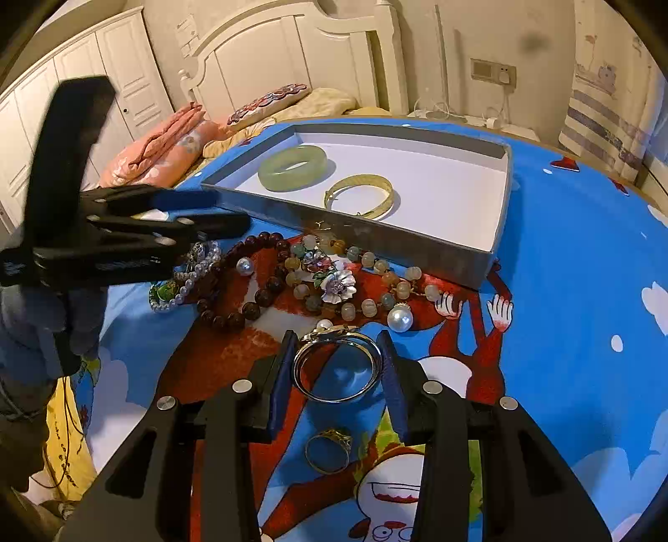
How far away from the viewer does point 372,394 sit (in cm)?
11.5

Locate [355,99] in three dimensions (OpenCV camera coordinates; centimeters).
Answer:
(8.8, -76.9, 93.1)

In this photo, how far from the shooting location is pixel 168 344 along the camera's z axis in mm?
157

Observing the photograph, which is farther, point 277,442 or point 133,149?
point 133,149

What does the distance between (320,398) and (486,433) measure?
0.254 feet

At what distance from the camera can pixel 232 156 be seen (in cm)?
36.6

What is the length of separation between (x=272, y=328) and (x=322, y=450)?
0.077 m

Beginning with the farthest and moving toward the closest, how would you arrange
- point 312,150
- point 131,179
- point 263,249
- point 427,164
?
point 131,179
point 312,150
point 427,164
point 263,249

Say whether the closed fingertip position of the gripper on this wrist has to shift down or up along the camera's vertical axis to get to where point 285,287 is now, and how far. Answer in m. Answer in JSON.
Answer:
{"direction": "up", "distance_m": 0.029}

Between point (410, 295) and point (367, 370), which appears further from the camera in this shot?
point (410, 295)

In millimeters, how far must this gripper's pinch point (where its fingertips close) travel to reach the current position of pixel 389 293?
41

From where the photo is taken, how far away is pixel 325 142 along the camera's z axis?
1.052 ft

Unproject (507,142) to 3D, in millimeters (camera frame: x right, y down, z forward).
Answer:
(229, -178, 253)

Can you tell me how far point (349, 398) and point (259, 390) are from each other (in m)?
0.051

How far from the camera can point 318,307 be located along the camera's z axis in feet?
0.488

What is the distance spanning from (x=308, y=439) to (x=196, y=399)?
0.074 metres

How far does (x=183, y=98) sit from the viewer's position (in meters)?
1.441

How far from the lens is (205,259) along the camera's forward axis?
0.198m

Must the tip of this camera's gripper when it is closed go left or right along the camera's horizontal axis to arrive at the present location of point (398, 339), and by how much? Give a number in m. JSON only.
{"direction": "right", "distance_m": 0.032}

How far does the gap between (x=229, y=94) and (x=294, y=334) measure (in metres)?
1.699

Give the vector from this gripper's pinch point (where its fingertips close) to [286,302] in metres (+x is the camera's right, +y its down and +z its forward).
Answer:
(-0.032, -0.020, 0.030)

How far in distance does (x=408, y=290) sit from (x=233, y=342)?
0.109 m

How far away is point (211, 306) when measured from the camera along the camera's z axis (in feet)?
0.563

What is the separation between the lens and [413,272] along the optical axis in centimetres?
14.9

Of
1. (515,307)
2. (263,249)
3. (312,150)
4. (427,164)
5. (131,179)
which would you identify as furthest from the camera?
(131,179)

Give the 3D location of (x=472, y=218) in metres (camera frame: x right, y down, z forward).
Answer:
(0.106, -0.044, 0.176)
